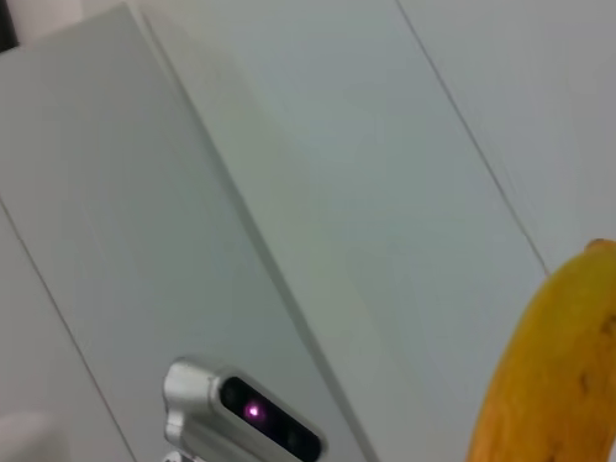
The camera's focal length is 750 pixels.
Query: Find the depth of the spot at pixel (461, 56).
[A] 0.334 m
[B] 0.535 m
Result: B
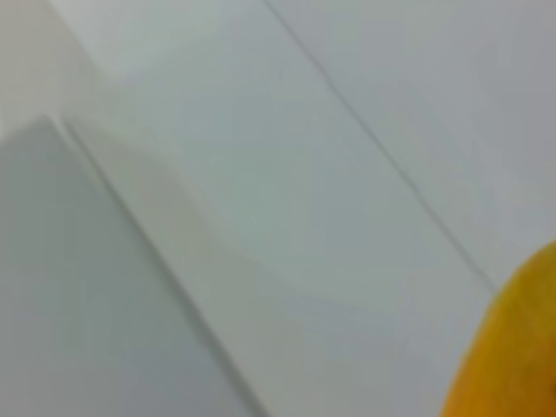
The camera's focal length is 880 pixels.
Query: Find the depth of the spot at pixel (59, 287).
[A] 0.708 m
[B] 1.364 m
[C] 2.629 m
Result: B
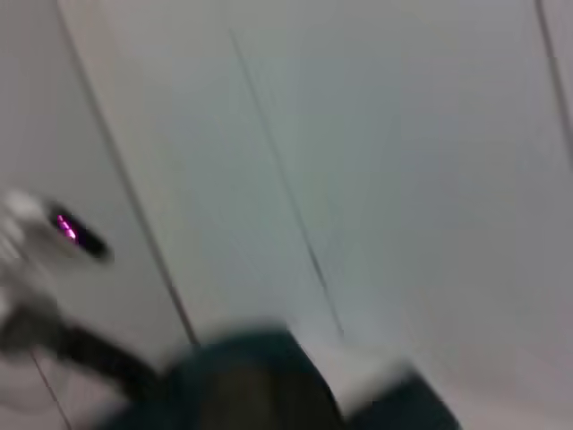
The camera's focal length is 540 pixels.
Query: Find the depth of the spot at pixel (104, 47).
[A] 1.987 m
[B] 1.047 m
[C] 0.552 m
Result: B
